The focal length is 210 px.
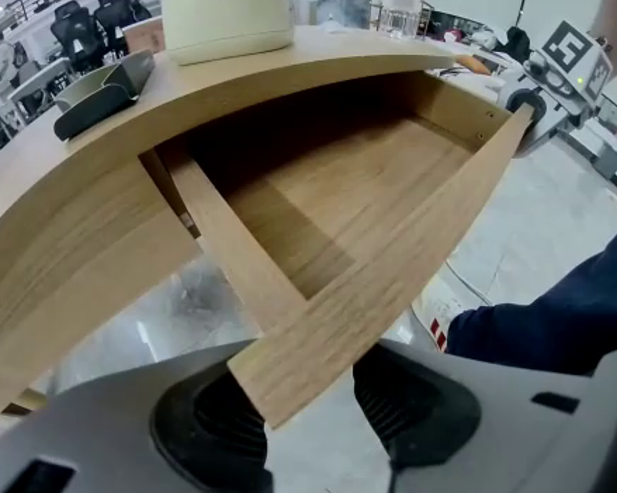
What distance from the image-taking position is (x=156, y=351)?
0.45 m

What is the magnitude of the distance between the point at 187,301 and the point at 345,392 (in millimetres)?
447

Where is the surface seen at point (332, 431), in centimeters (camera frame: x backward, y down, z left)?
(-34.6, 36.9, -4.5)

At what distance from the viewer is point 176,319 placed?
49.5 centimetres

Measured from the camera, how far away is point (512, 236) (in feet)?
1.94

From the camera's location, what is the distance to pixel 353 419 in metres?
0.36

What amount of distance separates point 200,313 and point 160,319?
0.396 feet

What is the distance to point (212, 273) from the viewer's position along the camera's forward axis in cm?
56.8

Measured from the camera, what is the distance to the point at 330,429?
0.35 m

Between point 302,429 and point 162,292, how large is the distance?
49.5cm

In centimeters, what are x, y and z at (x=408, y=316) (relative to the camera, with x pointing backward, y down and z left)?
(-48.7, 17.7, -24.7)

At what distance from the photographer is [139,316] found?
494 millimetres

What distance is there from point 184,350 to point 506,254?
3.278 feet

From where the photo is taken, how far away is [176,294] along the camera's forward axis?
531 millimetres

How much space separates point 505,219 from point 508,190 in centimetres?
21.9

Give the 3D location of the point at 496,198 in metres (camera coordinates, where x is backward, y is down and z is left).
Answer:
(-0.686, -0.191, -0.773)

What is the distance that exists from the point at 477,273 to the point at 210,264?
78.8 centimetres

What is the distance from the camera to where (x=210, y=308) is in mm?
511
